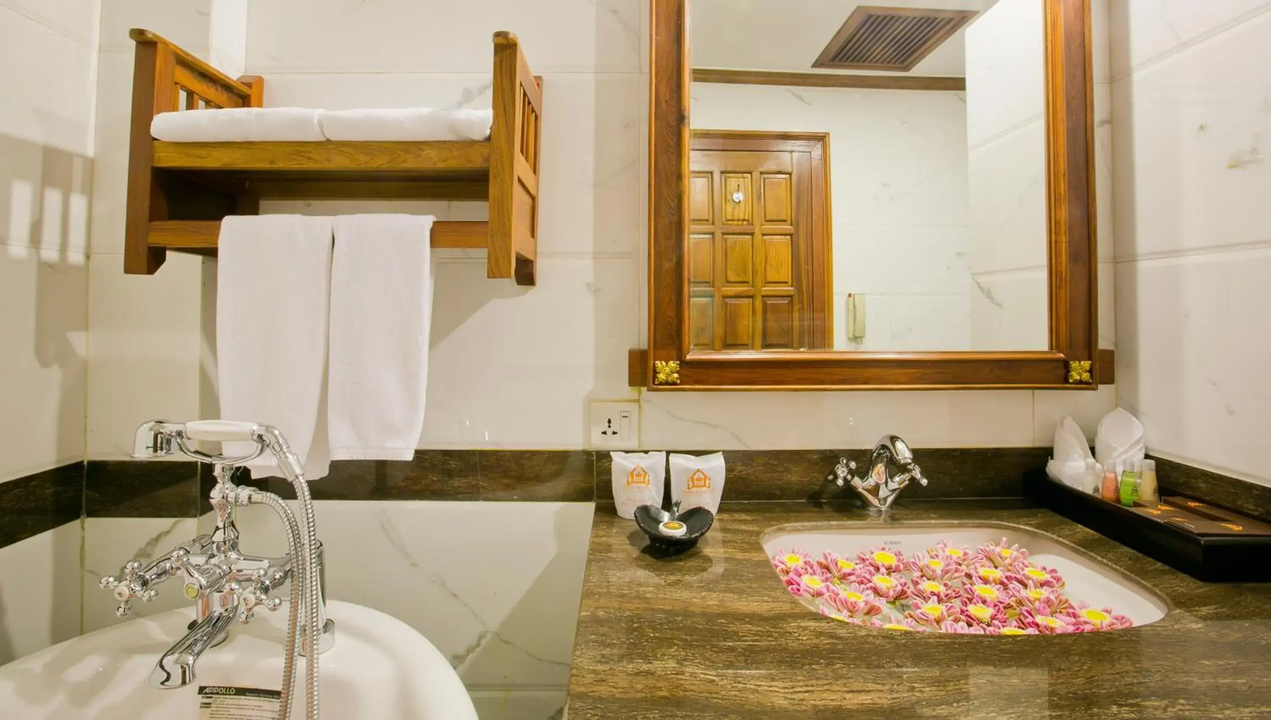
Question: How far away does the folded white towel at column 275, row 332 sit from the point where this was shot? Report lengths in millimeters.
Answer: ~917mm.

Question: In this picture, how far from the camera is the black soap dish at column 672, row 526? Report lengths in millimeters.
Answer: ~908mm.

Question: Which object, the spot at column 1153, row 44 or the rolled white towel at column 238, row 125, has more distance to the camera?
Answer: The spot at column 1153, row 44.

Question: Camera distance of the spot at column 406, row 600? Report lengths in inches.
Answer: ~43.2in.

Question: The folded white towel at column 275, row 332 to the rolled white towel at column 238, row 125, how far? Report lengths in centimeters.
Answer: ~26.4cm.

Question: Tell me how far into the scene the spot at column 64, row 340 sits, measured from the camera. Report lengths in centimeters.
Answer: ~101.1cm.

